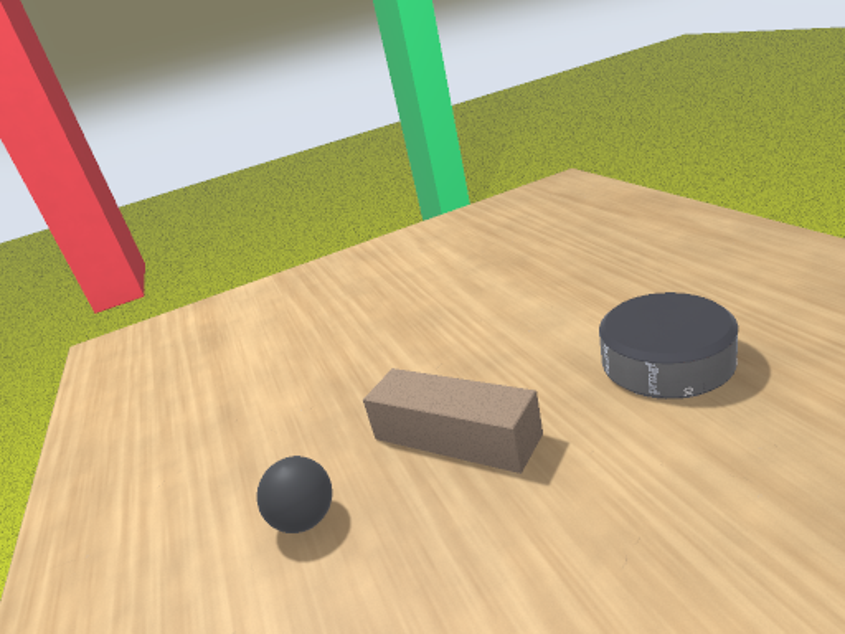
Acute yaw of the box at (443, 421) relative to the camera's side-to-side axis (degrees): 30
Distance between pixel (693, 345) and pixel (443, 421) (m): 0.159
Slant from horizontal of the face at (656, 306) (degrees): 0
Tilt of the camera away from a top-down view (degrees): 62
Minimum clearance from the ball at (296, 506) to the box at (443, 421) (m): 0.052
